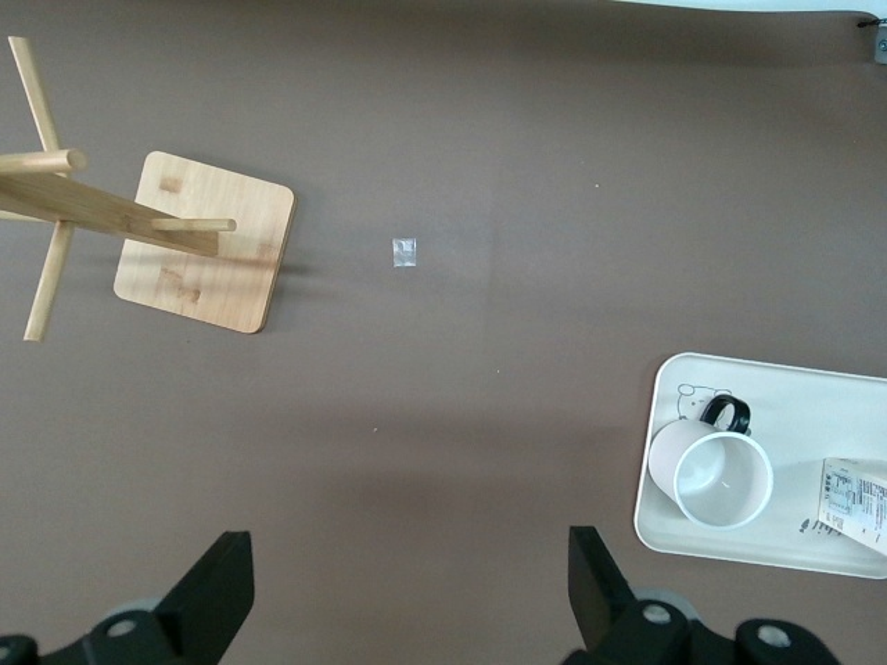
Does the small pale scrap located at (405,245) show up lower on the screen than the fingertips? nope
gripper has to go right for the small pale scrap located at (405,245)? nope
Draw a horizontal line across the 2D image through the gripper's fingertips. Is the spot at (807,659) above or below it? below
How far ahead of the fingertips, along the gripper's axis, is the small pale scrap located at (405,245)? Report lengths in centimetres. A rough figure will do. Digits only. 42
